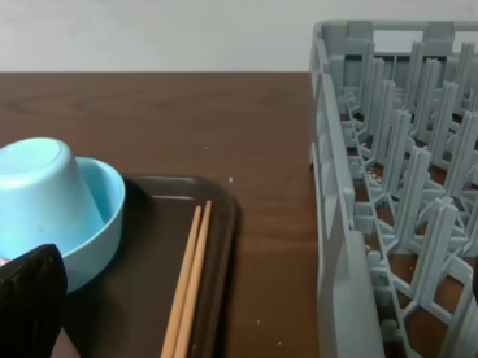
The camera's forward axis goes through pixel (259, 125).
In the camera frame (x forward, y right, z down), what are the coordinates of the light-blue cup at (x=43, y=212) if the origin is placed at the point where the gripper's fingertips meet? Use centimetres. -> (17.1, -13.7, 2.0)
